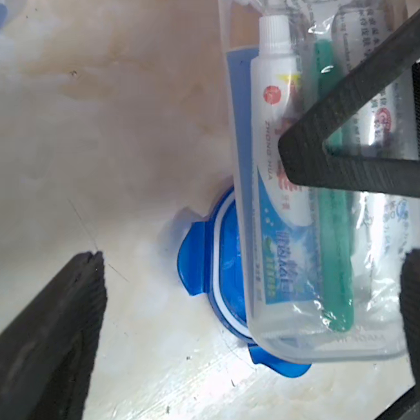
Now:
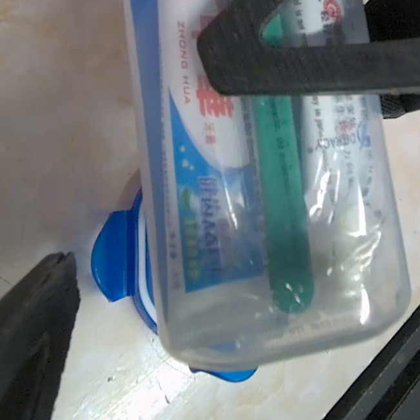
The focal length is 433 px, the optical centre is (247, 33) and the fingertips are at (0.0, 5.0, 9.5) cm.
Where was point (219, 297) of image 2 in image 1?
[287, 311]
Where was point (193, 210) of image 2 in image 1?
[272, 252]
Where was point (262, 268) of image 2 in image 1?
[318, 298]
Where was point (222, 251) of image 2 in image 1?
[291, 281]
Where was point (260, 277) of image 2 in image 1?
[317, 302]
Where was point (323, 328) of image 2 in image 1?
[366, 341]
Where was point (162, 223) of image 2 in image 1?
[251, 256]
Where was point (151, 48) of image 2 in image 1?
[246, 133]
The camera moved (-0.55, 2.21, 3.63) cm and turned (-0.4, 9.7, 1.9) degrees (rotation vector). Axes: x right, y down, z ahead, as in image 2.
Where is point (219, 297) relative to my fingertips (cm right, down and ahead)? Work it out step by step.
Match in image 1: (287, 311)
Lens distortion: small
Corrected for the turn = (287, 311) rotated by (0.4, -9.7, -1.9) degrees = (223, 306)
Disparity in y = 306 - 297 = 9 px, too small to triangulate
Depth by eye: about 9.8 cm
Right of the camera: about -0.7 cm
Down from the camera: about 5.6 cm
Offset = (right, down, depth) - fingertips = (-0.7, 5.6, 9.8) - (0.0, 5.0, 9.5) = (-0.7, 0.6, 0.3) cm
Between the fingers? yes
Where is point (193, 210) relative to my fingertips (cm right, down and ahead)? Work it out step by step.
Match in image 1: (272, 252)
Lens distortion: small, but non-square pixels can throw off triangulation
Depth by eye: about 10.1 cm
Right of the camera: about -1.3 cm
Down from the camera: about 3.9 cm
Offset = (right, down, depth) - fingertips = (-1.3, 3.9, 10.1) - (0.0, 5.0, 9.5) = (-1.3, -1.1, 0.6) cm
Between the fingers? maybe
